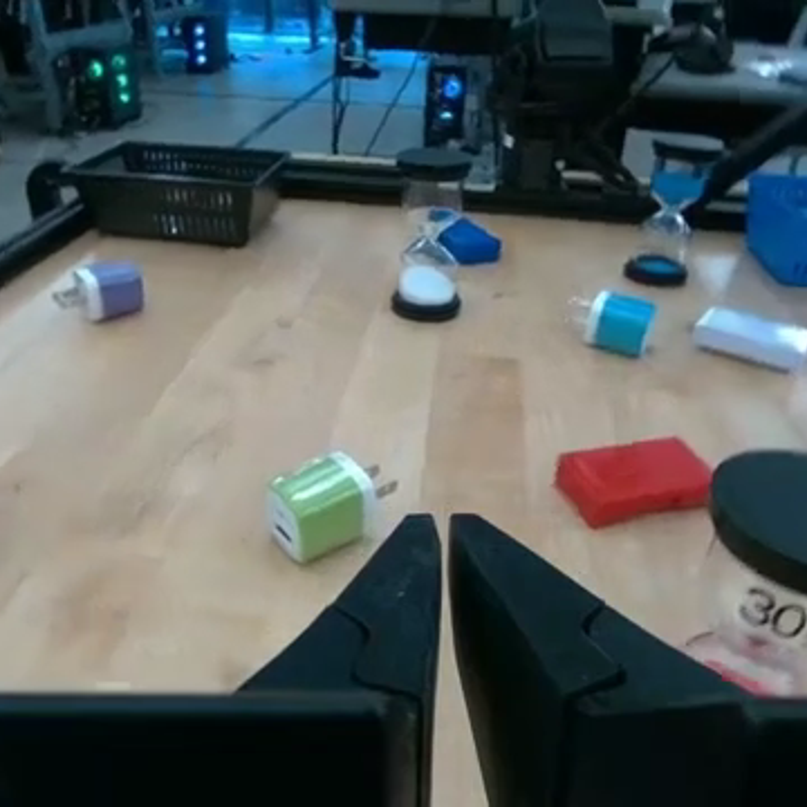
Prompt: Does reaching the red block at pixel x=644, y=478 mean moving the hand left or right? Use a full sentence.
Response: In the photo, the red block at pixel x=644, y=478 is found to the right of the gripper.

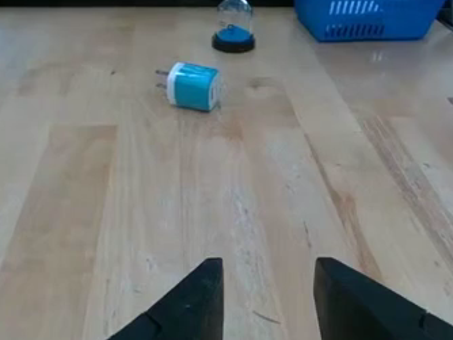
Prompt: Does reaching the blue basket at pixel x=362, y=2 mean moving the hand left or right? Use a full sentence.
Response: In the photo, the blue basket at pixel x=362, y=2 is found to the right of the gripper.

